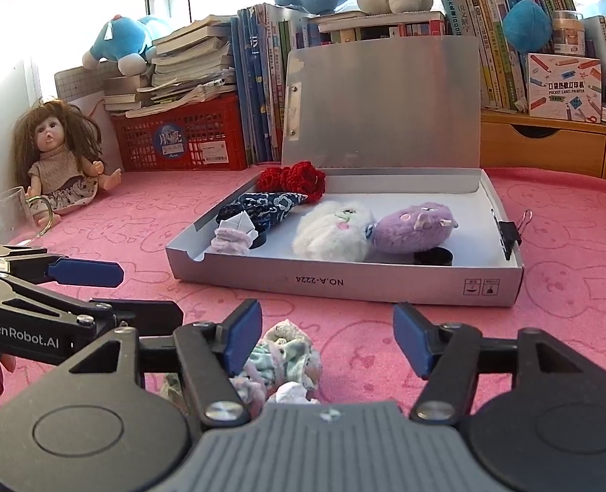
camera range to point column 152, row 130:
720 millimetres
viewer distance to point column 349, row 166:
543 millimetres
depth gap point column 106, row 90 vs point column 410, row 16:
271 millimetres
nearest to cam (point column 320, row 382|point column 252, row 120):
Point column 320, row 382
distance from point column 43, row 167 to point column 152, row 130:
262 millimetres
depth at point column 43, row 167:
553 millimetres
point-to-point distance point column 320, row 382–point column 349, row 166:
397 millimetres
